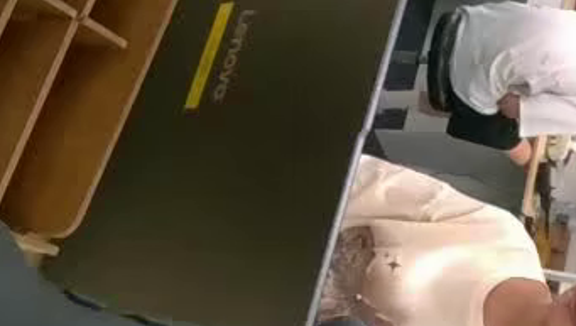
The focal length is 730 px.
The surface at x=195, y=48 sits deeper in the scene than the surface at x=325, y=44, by 0.085 meters.
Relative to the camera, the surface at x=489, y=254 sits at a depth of 1.036 meters.
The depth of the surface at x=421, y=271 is 1.040 meters.
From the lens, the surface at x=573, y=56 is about 2.179 meters away.
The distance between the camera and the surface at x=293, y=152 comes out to 0.391 meters.
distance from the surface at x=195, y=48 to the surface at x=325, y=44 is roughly 0.115 meters
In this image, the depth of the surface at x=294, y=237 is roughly 0.366 meters.
